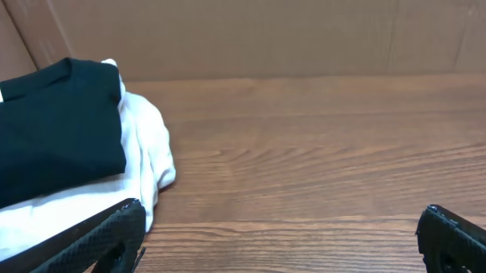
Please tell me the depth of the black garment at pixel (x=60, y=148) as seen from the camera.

247 millimetres

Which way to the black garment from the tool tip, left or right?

left

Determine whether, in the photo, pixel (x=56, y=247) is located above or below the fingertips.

below

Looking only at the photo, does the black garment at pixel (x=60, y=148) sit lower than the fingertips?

no

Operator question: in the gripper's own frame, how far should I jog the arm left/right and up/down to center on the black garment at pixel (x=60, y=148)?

left 192 millimetres, down 64 millimetres

